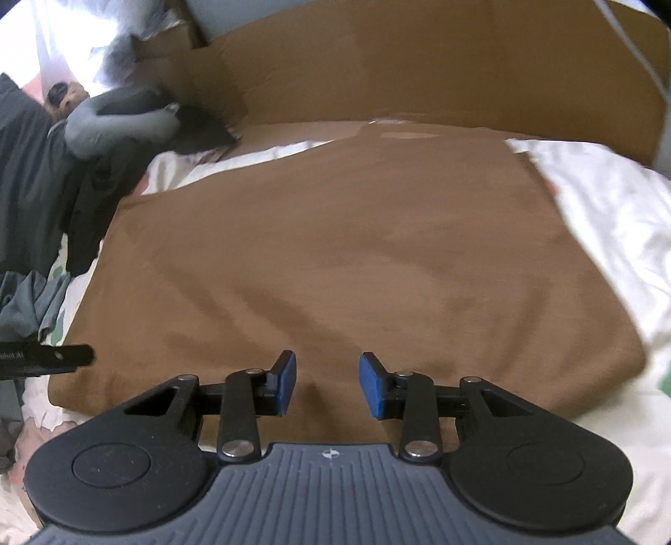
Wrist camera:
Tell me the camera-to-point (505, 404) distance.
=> 7.2 centimetres.
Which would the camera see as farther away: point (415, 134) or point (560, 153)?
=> Point (415, 134).
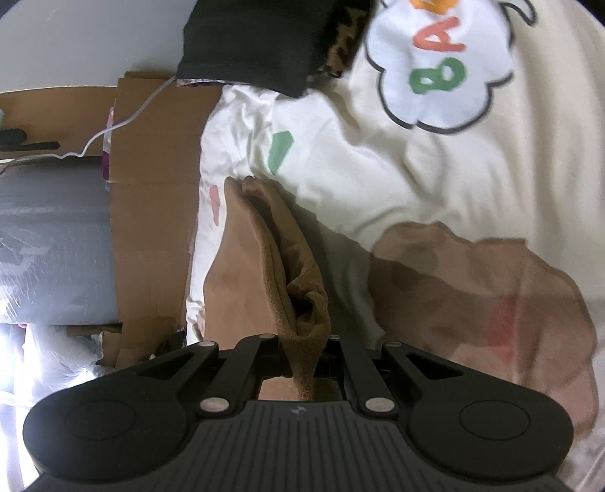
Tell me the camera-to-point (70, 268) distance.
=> 61.5 centimetres.
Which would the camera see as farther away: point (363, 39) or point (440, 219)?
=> Point (363, 39).
